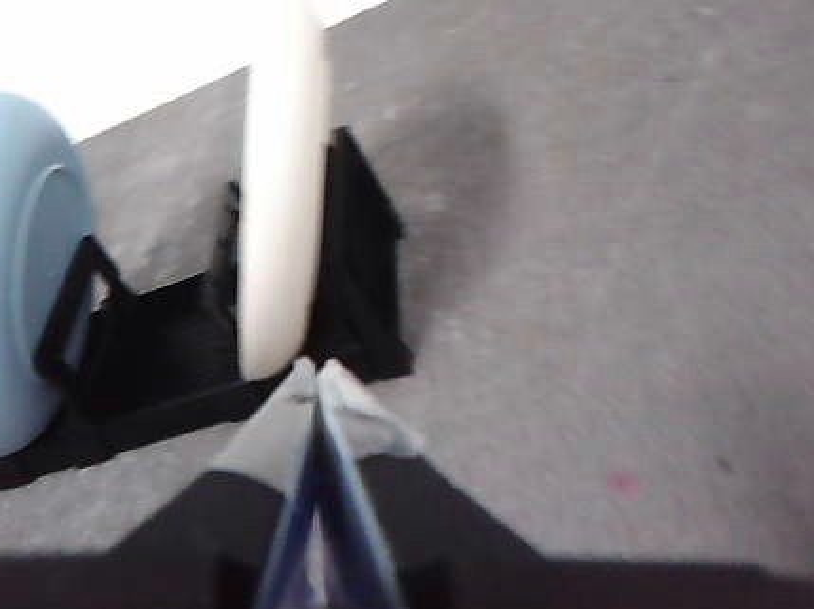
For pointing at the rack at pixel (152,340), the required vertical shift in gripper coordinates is down.
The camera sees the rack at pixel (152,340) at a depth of 530mm.
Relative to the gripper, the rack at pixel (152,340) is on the left.
